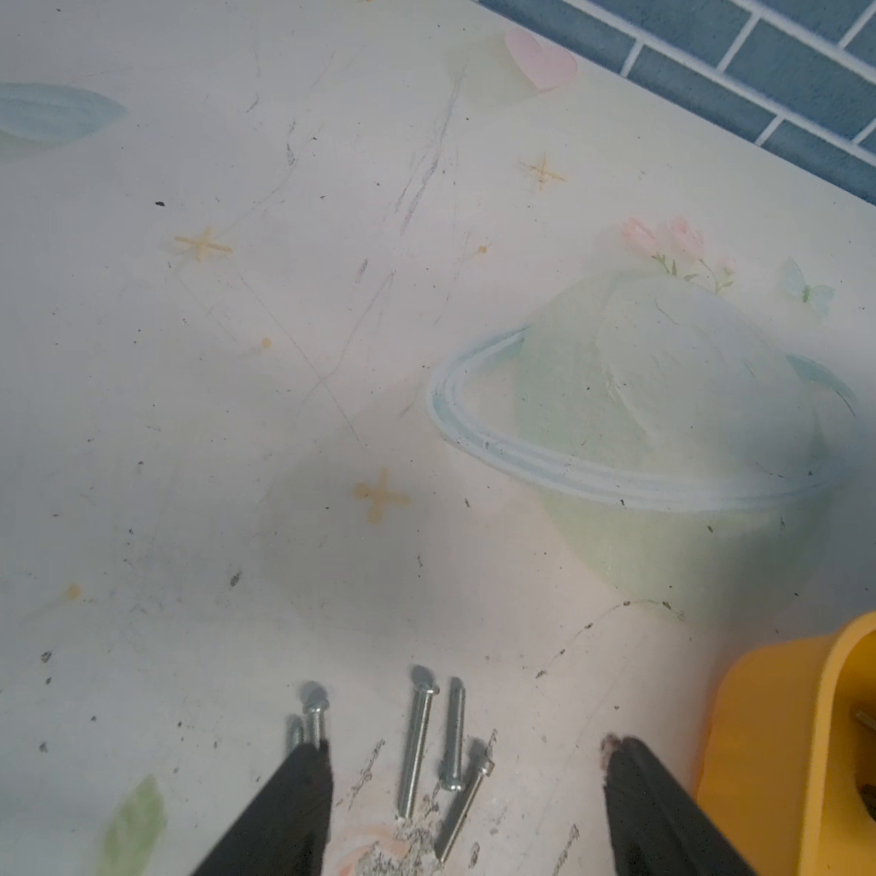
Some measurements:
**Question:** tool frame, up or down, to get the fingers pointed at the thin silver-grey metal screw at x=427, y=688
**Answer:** Down.

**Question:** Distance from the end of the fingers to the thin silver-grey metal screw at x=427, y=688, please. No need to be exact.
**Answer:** 10 centimeters.

